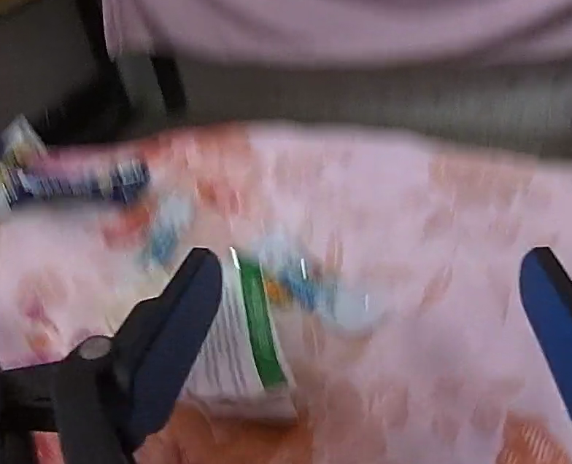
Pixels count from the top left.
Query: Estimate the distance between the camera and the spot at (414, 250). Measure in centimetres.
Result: 21.6 cm.
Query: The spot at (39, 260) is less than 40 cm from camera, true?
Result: Yep.
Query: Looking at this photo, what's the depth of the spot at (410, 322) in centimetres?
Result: 19.0 cm.
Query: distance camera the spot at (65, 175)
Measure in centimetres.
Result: 27.4 cm.
